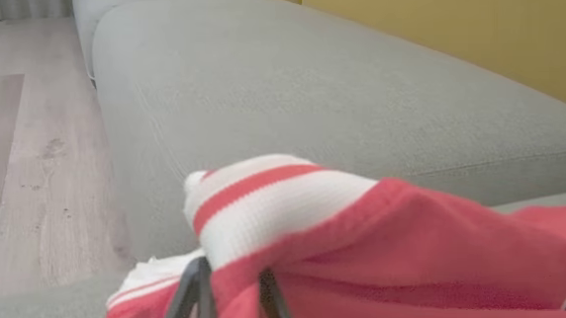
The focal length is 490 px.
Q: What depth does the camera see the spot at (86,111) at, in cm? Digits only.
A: 157.1
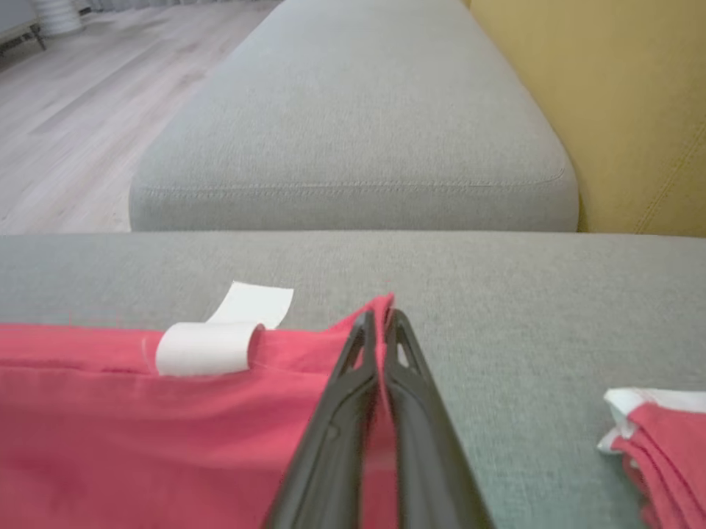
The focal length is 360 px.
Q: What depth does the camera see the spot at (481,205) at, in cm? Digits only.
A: 39.6
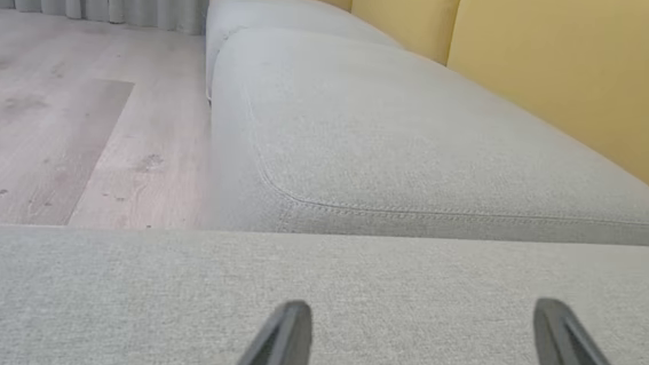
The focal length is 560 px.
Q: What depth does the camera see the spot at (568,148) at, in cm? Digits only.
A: 77.6
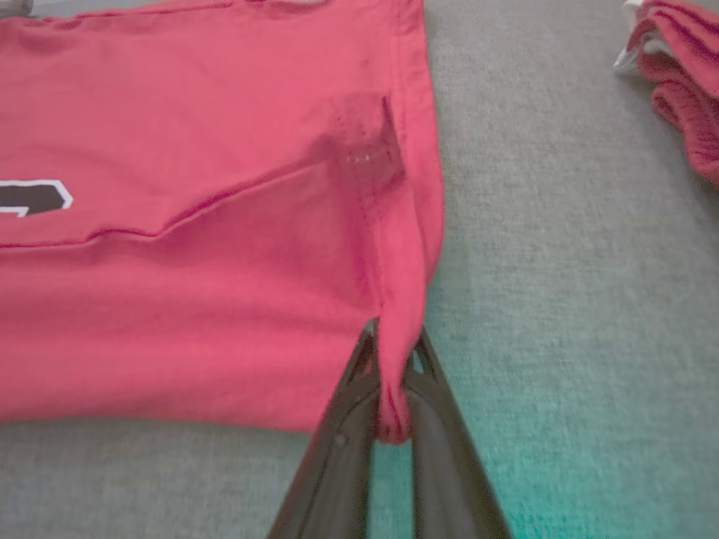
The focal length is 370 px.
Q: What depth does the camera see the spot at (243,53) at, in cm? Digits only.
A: 19.2
